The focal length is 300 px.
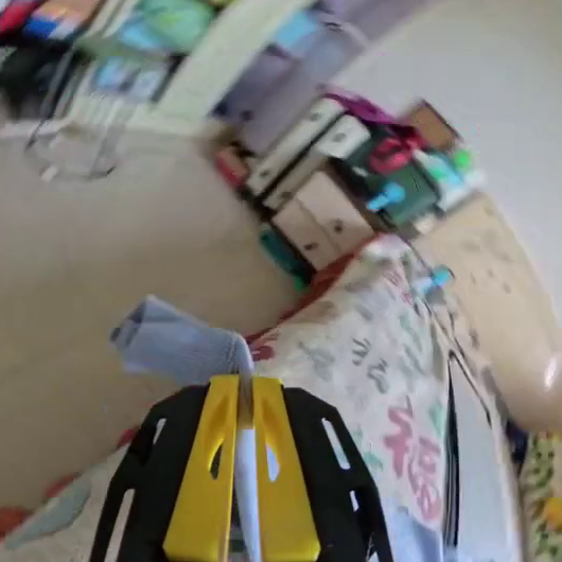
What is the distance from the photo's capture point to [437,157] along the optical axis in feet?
5.826

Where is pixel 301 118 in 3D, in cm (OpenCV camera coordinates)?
(15.6, -112.2, 194.2)

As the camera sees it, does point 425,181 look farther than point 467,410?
Yes

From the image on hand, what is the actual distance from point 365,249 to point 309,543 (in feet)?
5.597

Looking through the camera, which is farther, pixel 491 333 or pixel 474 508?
pixel 491 333

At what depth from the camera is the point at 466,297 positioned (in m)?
2.001

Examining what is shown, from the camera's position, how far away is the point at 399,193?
1845 mm

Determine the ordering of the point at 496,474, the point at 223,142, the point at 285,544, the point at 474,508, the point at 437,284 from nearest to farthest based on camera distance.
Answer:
1. the point at 285,544
2. the point at 474,508
3. the point at 496,474
4. the point at 437,284
5. the point at 223,142

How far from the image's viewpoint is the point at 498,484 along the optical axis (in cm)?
106.2

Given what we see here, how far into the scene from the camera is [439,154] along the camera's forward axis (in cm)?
177.4

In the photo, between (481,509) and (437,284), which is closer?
(481,509)

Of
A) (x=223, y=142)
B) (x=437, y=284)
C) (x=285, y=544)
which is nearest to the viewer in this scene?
(x=285, y=544)

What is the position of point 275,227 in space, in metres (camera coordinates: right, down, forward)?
(-0.036, -0.358, 2.005)

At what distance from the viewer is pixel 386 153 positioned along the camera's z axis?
1825 millimetres

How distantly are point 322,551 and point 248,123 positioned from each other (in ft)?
8.767

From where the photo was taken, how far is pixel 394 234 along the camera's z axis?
5.906 feet

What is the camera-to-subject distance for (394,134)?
1787mm

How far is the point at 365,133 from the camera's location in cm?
182.8

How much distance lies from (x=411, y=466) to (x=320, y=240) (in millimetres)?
1437

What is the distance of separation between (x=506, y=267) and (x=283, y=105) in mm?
1927

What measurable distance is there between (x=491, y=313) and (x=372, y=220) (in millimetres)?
1144

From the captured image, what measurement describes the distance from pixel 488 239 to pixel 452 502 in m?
1.827

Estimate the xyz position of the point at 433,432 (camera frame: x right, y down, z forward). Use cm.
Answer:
(53.9, 47.4, 85.0)
